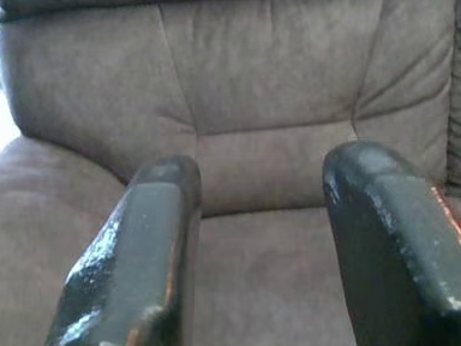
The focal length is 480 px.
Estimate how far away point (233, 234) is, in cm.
67.9
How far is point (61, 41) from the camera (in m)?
0.70
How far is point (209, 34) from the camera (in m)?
0.69
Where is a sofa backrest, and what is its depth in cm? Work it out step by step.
Pixel: (246, 40)
Edges: (0, 60), (450, 60)
Apparent size = 450 − 0 = 450 px
Real size ≈ 66.5 cm
Depth = focal length × real size ÷ apparent size = 480 × 66.5 ÷ 450 = 70.9 cm
